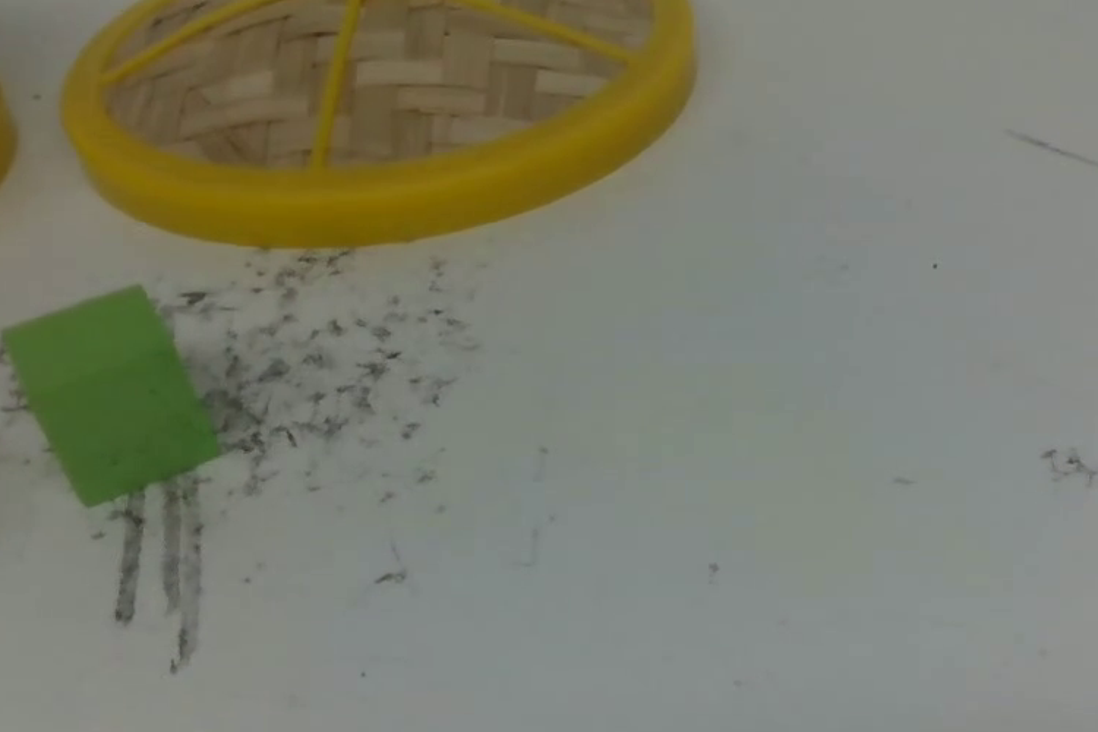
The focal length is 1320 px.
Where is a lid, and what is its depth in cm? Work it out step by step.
Position in the image: (379, 120)
Edge pixels: (60, 118), (675, 118)
Span in the image = 675 − 60 = 615 px
True span ≈ 20.3 cm
Distance from the camera = focal length × true span ÷ span in the image = 1320 × 20.3 ÷ 615 = 43.6 cm
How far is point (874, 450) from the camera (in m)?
0.32
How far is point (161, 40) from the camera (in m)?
0.46
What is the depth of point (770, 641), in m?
0.28
